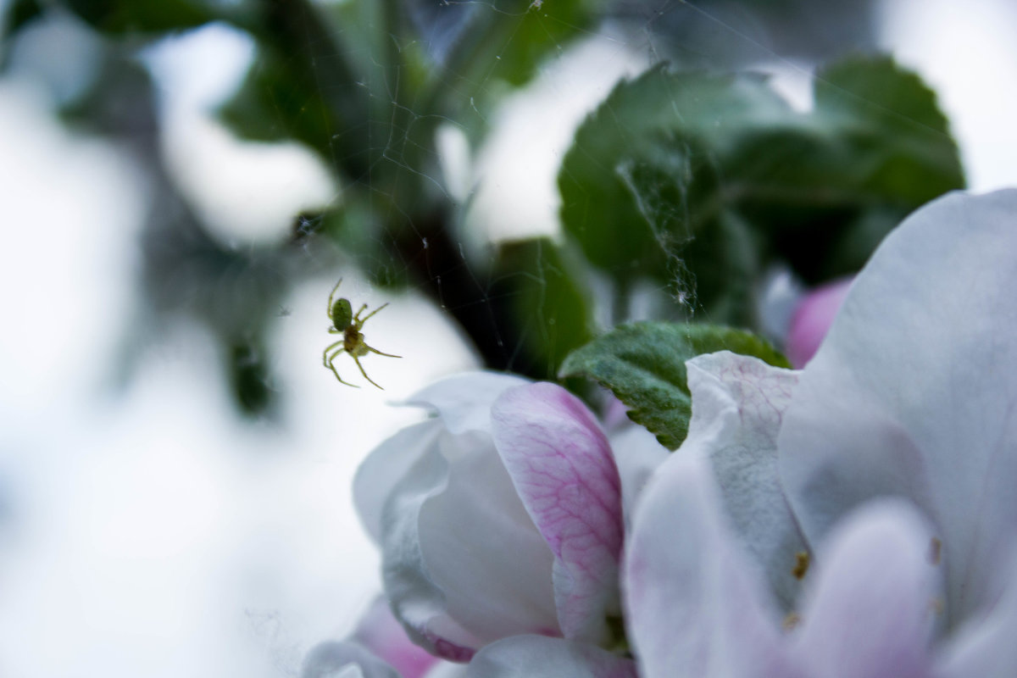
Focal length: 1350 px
camera depth of the pink petal seen at <566, 497> (cm): 10.2
depth at the spider seen at <349, 335> (cm): 12.1
the blurred green leaf seen at <751, 176> distance from viewpoint (cm): 17.7
camera depth of the spot at pixel <889, 145> (cm): 17.6
the apple blossom seen at <500, 516> z-depth (cm): 10.8
range the apple blossom seen at <500, 516> to the pink petal seen at <566, 497> (cm): 0.8
